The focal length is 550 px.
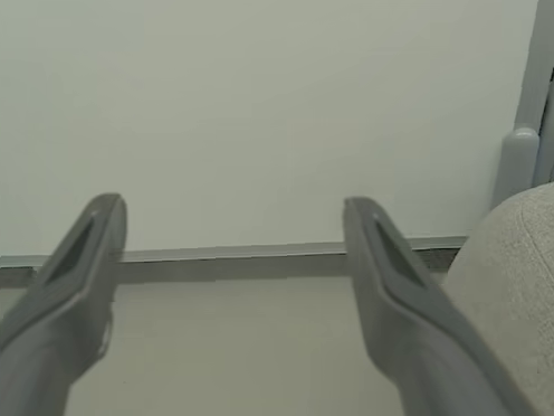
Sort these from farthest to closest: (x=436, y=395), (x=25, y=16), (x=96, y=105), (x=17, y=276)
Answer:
1. (x=17, y=276)
2. (x=96, y=105)
3. (x=25, y=16)
4. (x=436, y=395)

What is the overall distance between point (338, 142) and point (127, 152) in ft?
0.860

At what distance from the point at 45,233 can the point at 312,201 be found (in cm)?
37.2

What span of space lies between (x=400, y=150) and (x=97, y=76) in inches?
14.69

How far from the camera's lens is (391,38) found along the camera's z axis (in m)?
0.603

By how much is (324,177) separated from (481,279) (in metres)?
0.322

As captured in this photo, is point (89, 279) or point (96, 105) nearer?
point (89, 279)

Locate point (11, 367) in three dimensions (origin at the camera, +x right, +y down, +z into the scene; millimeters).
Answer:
(-36, 22, 72)

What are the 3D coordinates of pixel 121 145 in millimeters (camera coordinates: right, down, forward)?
(-195, -77, 667)

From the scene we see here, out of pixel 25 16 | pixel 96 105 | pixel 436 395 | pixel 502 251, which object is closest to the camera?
pixel 436 395

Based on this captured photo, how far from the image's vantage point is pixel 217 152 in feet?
2.225

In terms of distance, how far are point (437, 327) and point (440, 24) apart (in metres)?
0.577

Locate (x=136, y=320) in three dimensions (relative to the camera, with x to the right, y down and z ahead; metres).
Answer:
(-0.198, 0.158, 0.769)

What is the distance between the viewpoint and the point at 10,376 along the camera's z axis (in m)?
0.070

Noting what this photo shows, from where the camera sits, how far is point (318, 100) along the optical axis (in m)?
0.641

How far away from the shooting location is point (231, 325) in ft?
2.487

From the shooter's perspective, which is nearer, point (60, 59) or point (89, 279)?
point (89, 279)

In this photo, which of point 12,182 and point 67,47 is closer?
point 67,47

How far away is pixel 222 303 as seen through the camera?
793 millimetres

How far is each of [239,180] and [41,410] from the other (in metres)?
0.635

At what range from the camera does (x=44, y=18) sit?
568 millimetres

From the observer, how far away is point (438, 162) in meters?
0.696

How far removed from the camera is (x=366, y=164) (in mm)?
695
